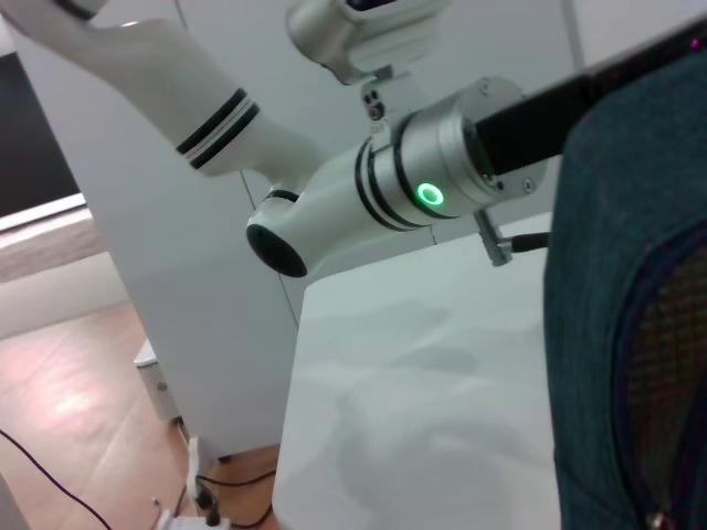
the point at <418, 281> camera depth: 0.643 metres.
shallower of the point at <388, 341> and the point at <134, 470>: The point at <388, 341>.
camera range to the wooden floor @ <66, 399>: 2.365 metres.
